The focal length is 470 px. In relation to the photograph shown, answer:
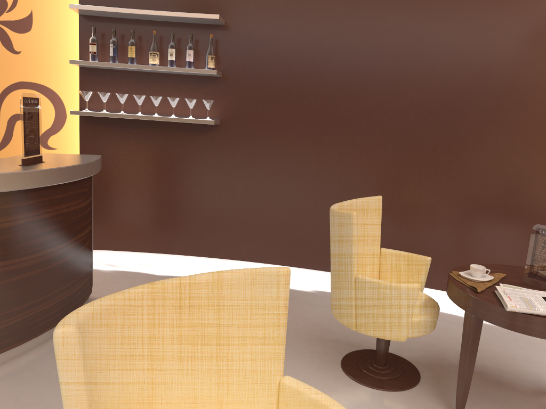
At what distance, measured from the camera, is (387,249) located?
3095 mm

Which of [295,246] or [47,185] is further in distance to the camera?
[295,246]

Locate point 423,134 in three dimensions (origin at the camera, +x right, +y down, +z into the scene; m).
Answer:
(1.26, -0.59, 3.95)

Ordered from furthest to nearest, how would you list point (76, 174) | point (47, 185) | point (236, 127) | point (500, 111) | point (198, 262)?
point (198, 262) → point (236, 127) → point (500, 111) → point (76, 174) → point (47, 185)

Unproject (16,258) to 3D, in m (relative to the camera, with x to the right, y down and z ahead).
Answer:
(-1.42, 0.30, 2.61)

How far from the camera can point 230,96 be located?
427 cm

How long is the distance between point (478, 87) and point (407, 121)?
594mm

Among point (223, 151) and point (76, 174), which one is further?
point (223, 151)

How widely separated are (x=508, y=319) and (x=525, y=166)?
196cm

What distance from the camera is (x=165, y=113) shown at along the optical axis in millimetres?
4331

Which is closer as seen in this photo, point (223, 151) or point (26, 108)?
point (26, 108)

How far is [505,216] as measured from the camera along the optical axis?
3.81 metres

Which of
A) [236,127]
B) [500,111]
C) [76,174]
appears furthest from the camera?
[236,127]

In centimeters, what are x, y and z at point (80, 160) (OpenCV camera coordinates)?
(-129, -29, 316)

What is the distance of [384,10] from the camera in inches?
153

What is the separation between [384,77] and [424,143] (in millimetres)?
647

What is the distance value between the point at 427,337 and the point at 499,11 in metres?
2.53

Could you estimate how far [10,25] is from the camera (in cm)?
472

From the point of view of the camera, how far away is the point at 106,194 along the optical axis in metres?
4.46

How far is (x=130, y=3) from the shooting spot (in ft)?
13.6

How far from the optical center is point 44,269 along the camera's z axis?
2.81 m

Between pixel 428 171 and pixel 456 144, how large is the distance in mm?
308

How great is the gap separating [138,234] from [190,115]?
124cm
